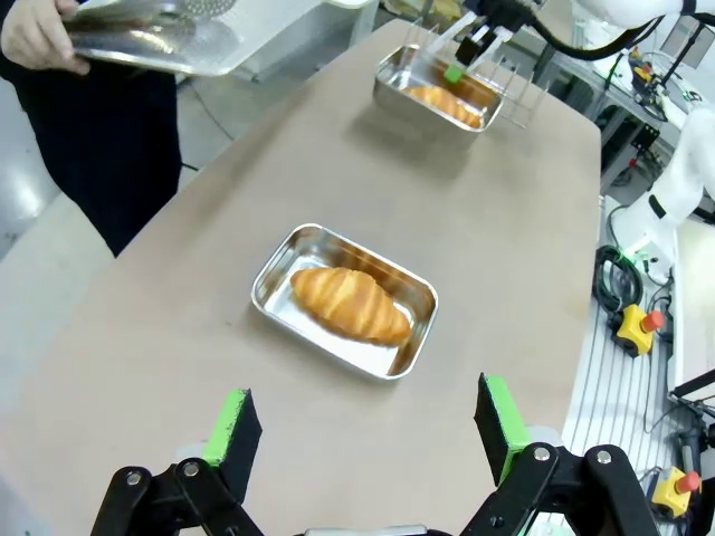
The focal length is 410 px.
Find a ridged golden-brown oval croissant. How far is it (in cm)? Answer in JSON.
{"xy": [343, 298], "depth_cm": 43.5}
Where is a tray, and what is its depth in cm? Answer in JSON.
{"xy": [311, 246], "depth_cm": 48.3}
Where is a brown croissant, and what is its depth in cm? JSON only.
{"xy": [432, 95], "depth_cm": 59.9}
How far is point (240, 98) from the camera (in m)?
1.90
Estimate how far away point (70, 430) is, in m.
0.34
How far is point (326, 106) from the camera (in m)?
0.66
